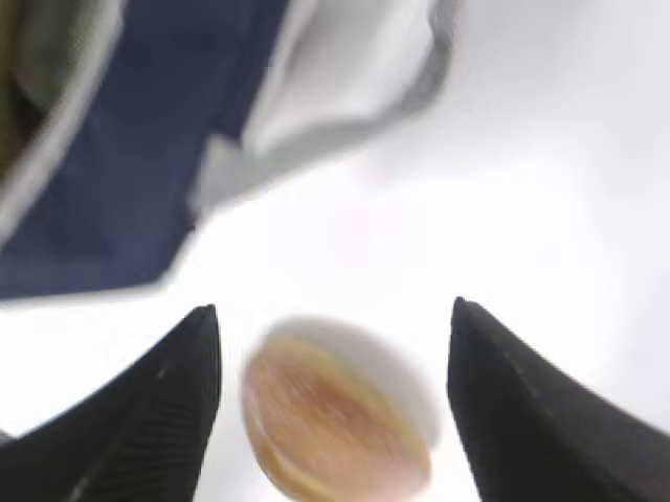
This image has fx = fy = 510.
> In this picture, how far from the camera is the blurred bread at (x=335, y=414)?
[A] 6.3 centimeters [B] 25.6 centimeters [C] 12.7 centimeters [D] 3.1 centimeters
[B]
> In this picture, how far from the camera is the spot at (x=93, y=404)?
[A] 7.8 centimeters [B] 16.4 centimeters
[A]
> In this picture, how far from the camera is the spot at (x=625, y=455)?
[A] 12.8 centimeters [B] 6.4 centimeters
[B]
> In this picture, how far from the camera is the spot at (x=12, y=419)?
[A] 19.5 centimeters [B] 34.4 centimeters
[B]
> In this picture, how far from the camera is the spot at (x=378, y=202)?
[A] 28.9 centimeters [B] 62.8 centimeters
[A]
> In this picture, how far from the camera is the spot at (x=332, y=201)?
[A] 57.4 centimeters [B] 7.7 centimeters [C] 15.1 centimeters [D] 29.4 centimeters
[D]
